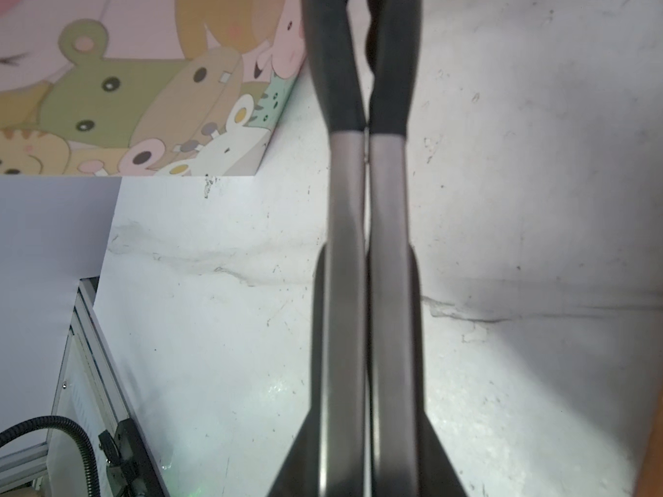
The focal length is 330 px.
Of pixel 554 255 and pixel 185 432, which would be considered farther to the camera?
pixel 185 432

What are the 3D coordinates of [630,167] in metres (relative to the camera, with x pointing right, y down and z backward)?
(0.097, -0.024, -0.096)

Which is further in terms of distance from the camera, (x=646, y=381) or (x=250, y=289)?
(x=250, y=289)

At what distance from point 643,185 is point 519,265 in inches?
1.74

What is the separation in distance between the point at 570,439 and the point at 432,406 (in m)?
0.051

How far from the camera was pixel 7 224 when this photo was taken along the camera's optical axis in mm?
402

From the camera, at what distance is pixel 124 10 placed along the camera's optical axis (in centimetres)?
12.0

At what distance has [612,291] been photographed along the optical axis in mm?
100

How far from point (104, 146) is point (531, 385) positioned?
197 millimetres

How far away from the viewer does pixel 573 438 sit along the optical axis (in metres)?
0.108

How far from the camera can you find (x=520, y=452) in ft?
0.392

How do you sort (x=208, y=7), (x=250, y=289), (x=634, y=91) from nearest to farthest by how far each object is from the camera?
(x=634, y=91) < (x=208, y=7) < (x=250, y=289)

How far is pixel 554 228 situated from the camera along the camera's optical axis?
0.111 meters

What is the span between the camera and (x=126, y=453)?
336 millimetres

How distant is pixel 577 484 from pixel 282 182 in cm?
19.1

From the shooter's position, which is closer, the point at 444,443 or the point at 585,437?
the point at 585,437

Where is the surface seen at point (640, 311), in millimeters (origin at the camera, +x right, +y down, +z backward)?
(97, 19, -95)

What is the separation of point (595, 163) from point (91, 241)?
0.537m

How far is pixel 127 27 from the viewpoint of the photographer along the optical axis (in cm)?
12.5

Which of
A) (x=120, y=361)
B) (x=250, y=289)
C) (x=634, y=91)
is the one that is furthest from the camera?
(x=120, y=361)

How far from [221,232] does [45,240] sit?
31.4cm

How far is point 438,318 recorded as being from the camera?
0.141 meters

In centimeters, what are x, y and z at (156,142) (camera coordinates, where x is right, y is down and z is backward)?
(-8.4, -4.9, -16.7)
